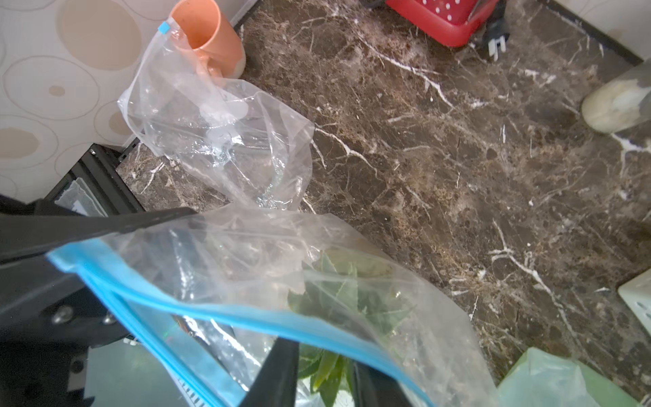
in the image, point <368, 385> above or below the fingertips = below
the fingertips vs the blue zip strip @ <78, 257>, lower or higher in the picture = lower
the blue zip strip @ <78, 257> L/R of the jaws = left
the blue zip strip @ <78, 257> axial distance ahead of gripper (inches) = 0.2
